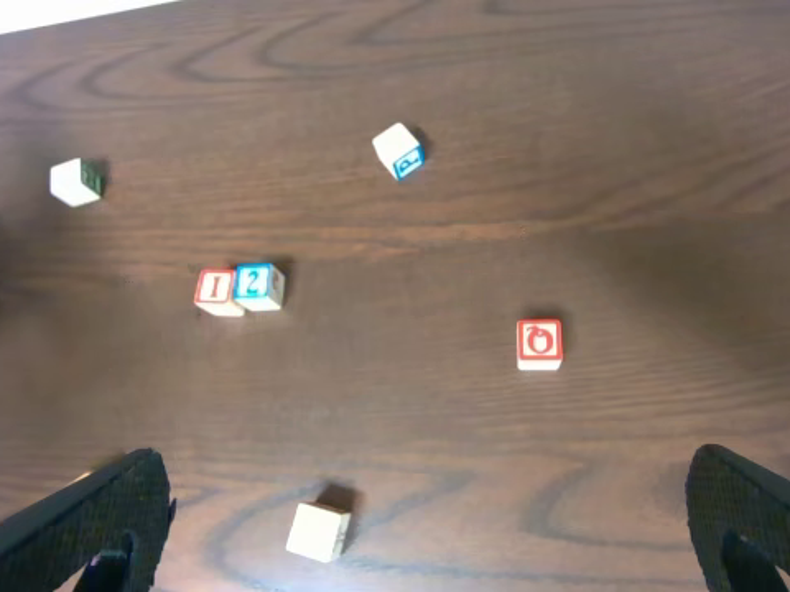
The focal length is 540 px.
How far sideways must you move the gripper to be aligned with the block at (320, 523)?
6.8 cm to the left
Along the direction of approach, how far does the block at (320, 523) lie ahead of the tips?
About 18.8 cm
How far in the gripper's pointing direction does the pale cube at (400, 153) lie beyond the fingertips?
About 38.6 cm
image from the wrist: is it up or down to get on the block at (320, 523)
Down
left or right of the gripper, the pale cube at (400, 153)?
Left
